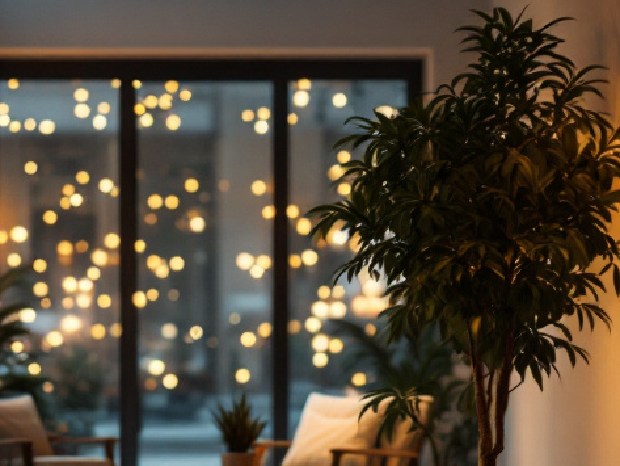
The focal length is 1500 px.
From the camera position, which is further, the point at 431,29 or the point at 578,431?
the point at 431,29

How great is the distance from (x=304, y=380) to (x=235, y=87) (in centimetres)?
205

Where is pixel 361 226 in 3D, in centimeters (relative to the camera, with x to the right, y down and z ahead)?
(20, -2, 592)

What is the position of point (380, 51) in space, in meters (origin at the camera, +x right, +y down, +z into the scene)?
(0.46, -1.19, 10.12)

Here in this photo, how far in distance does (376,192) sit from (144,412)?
4.74 m

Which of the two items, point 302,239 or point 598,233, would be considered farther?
point 302,239

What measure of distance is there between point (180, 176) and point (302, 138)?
0.87 metres

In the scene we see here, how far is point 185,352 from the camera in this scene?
10201 millimetres

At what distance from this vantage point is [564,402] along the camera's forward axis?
22.6ft

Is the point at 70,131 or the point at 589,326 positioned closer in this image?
the point at 589,326

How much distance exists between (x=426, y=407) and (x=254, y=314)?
6.15 feet

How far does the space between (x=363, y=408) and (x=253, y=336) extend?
11.3 ft

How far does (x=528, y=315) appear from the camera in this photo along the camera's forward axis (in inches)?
221

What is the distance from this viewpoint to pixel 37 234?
1014 cm

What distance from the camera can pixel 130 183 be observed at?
1020cm

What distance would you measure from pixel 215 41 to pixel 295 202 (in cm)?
122

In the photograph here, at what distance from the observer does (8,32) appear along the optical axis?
388 inches

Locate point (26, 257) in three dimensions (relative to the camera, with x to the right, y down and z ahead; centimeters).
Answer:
(-192, 17, 1010)

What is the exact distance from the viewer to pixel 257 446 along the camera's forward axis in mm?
9001

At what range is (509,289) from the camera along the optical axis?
18.4 feet

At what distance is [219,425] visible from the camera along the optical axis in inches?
340
